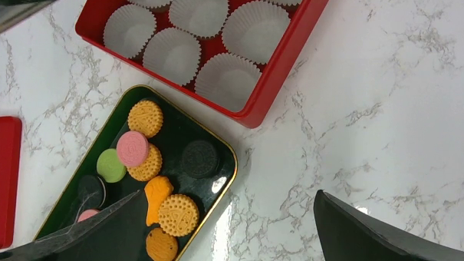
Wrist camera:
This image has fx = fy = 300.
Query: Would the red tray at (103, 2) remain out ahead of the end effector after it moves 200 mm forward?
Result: Yes.
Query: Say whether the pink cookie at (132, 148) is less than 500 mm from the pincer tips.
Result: Yes.
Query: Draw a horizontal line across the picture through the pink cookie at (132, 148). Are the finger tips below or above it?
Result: Below.
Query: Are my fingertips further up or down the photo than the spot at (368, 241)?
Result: Up.
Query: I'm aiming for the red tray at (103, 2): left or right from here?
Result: left
